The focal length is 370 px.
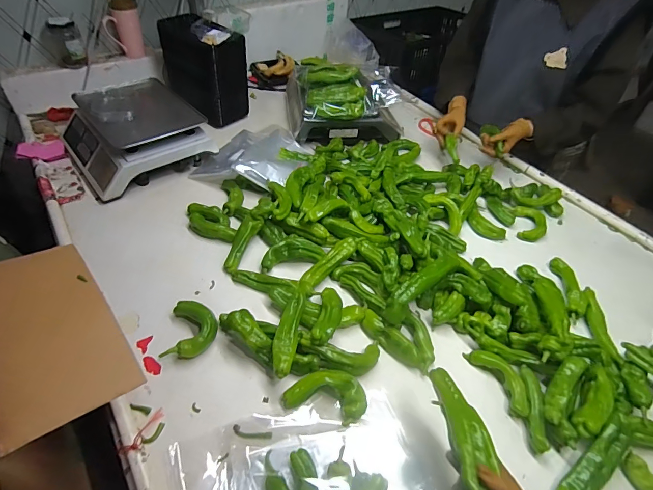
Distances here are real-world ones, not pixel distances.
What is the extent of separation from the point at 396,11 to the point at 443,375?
1.600 m

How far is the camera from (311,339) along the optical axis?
61.8 centimetres

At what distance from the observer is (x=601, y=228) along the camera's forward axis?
96.1cm

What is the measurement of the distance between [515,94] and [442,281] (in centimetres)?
64.7

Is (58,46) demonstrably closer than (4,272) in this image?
No

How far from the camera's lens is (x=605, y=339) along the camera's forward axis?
28.47 inches

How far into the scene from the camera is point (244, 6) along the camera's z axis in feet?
4.152

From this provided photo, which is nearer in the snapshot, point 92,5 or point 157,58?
point 92,5

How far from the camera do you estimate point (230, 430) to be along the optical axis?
557 millimetres

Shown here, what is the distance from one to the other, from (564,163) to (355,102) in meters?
1.240

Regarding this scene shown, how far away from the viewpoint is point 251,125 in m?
1.191

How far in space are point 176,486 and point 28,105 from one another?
1103 millimetres

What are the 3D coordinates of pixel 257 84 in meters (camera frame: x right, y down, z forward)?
(-0.248, -0.572, 1.299)

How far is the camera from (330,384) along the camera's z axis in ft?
1.923

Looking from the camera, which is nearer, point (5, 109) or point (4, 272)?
point (4, 272)

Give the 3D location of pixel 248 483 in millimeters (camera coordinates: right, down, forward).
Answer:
(-109, 330, 515)

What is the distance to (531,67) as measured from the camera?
995 mm

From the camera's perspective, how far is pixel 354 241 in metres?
0.785

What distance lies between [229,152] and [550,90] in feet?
2.896

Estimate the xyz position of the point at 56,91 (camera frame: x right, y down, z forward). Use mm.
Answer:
(-788, -446, 1042)

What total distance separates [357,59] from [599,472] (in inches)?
51.17

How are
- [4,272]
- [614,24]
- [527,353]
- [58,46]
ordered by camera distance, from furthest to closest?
[58,46], [614,24], [527,353], [4,272]

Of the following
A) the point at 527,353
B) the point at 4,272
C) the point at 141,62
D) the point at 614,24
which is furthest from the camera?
the point at 141,62
